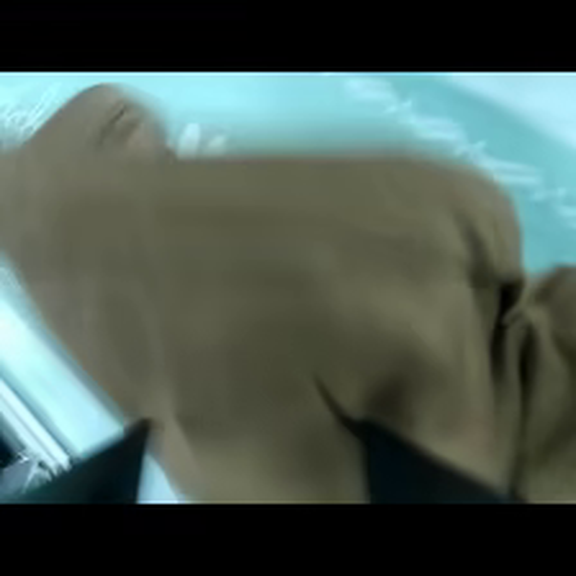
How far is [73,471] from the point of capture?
14.7 cm

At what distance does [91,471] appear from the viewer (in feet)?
0.484

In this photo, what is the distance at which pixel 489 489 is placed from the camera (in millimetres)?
139

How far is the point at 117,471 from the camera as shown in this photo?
156 millimetres

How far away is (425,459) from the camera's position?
0.157m

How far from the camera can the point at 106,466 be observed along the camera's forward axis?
152mm
